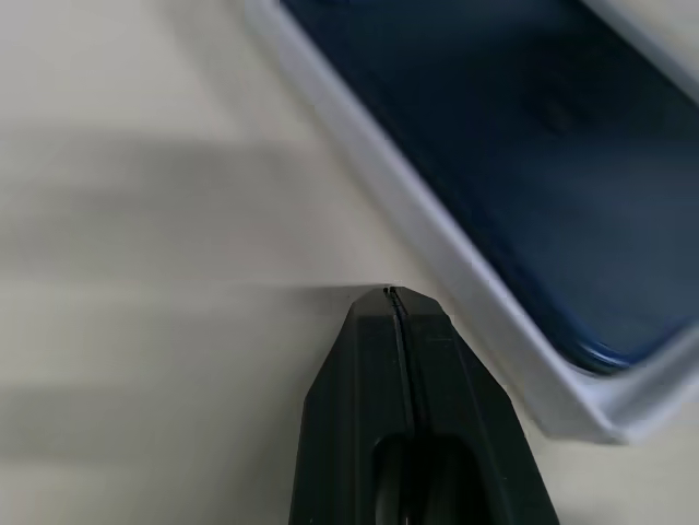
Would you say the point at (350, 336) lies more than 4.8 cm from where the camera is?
yes

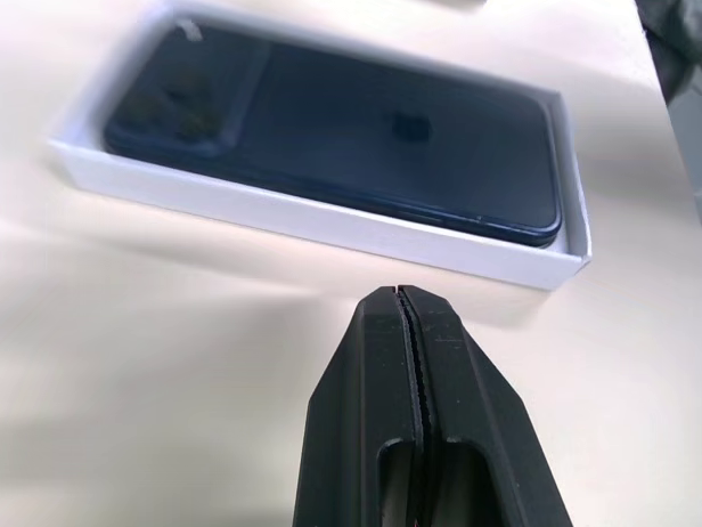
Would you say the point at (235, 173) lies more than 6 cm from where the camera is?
yes

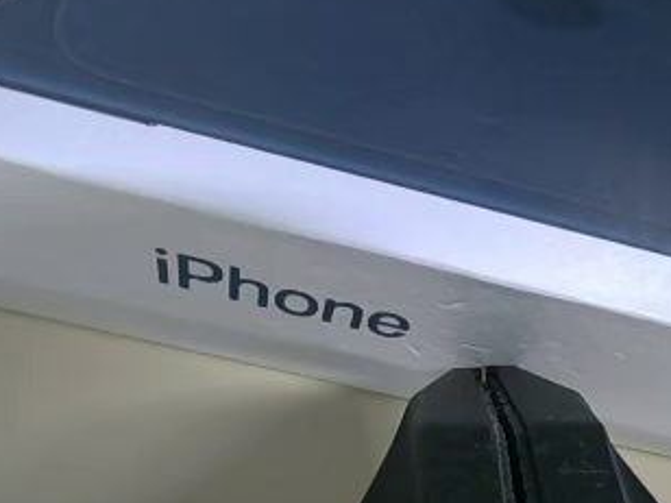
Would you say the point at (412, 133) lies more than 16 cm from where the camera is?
no

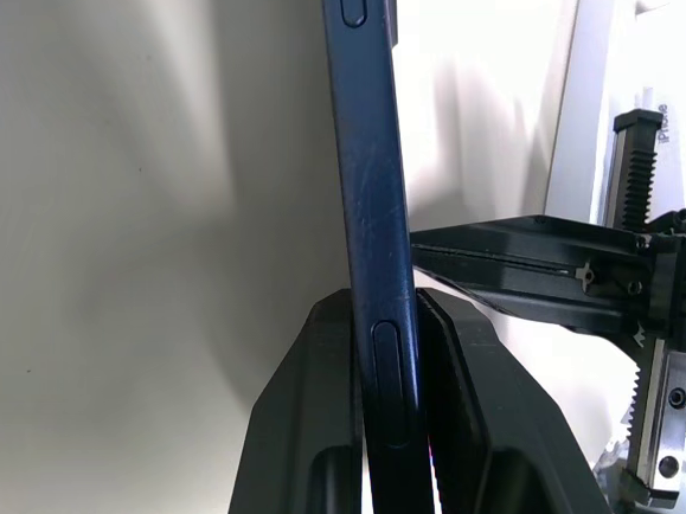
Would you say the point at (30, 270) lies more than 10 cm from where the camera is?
no

